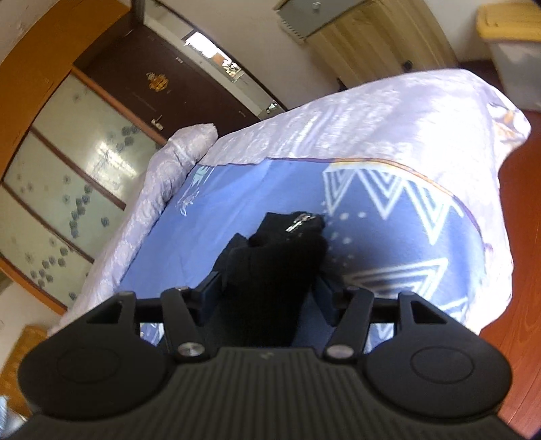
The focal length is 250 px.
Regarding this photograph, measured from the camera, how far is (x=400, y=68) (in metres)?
0.672

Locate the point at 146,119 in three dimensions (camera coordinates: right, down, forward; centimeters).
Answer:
(-116.5, -97.1, 206.3)

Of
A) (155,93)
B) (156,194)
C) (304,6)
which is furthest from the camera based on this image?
(155,93)

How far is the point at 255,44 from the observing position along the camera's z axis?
146.0 centimetres

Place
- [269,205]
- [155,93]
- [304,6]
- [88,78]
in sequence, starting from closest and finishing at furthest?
[269,205], [304,6], [88,78], [155,93]

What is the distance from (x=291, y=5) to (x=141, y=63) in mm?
2104

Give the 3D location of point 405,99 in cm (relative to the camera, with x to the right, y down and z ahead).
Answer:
(14.2, -12.8, 21.3)

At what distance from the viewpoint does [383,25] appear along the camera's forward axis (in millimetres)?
561

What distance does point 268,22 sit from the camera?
116.5cm

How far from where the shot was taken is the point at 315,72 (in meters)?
1.402

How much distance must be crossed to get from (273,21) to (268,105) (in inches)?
67.66

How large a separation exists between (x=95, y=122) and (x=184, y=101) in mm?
948

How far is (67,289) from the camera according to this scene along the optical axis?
182.0 centimetres

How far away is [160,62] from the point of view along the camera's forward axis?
6.869 feet

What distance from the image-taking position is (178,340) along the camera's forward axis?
2.37 inches

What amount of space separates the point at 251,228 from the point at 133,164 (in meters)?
2.144

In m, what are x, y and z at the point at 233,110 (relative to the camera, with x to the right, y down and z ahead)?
(-0.394, -1.214, 2.564)

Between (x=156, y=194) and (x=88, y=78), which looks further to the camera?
(x=88, y=78)

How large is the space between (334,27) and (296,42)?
2.189 feet

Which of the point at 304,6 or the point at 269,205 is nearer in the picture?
the point at 269,205

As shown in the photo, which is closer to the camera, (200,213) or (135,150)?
(200,213)

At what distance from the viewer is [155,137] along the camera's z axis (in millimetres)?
2050

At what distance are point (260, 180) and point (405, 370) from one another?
0.371 metres
